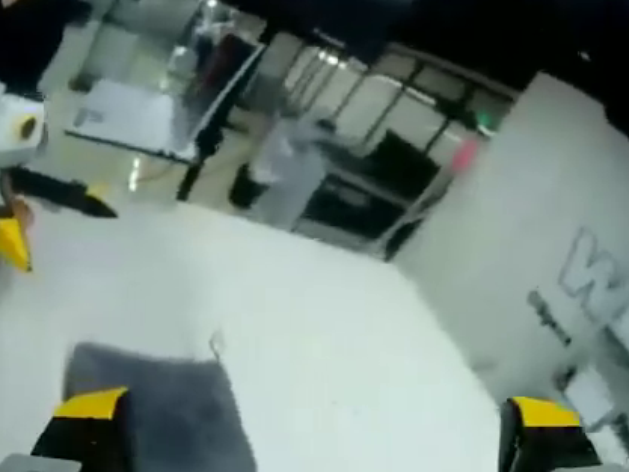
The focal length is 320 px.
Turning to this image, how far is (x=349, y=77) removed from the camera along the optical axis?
16.031ft

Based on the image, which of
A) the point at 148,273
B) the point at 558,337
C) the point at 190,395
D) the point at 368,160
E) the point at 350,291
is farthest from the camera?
the point at 368,160

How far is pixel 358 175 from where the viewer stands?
2373 mm

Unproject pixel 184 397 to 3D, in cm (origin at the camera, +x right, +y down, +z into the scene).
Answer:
(-14.1, 17.4, 29.6)

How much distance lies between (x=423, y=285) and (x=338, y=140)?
1.51m

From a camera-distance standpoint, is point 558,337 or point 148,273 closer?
point 148,273

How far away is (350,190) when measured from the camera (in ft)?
8.01

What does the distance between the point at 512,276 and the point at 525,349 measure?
611 mm

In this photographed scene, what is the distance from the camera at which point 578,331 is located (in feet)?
5.74

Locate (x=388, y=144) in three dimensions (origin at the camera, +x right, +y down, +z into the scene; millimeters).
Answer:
(918, -1151, 3807)

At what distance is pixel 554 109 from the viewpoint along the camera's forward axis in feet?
6.82

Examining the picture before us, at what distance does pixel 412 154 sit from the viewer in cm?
351.7

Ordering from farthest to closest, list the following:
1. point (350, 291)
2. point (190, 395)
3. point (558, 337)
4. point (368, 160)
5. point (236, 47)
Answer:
point (368, 160) → point (558, 337) → point (350, 291) → point (236, 47) → point (190, 395)

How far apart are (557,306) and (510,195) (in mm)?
1011

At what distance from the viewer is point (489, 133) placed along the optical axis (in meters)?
3.10

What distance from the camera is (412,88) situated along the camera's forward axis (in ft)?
12.95

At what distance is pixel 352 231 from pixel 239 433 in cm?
249.4

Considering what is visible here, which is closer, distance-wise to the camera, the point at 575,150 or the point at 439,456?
the point at 439,456

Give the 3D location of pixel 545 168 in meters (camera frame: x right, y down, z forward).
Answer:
(1.940, -0.602, 2.150)

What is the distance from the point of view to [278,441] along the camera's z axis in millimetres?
361

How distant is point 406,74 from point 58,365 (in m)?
4.81

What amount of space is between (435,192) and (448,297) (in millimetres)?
952
